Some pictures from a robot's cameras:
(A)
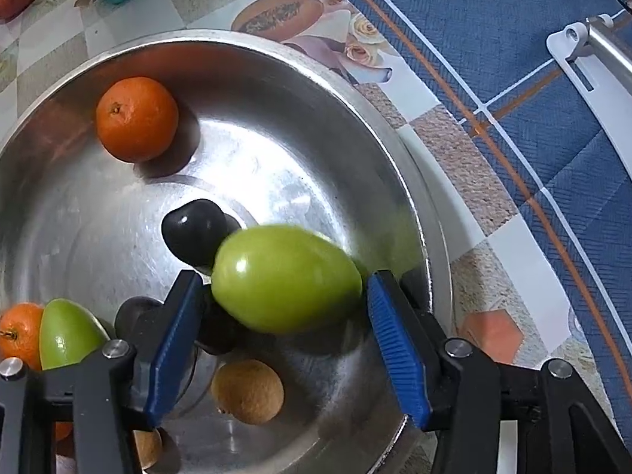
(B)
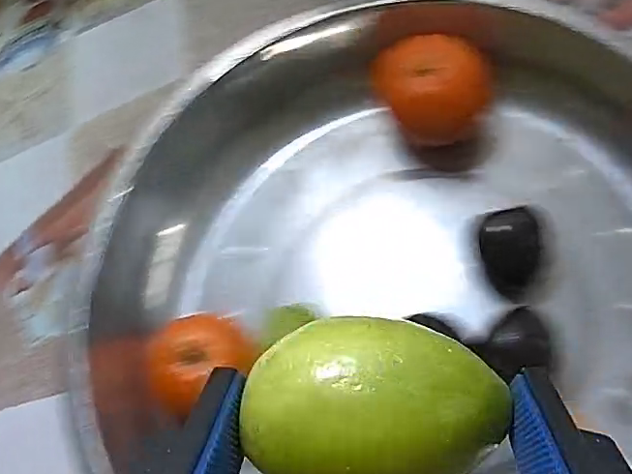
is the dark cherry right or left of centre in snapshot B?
right
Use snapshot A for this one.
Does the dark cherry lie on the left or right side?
left
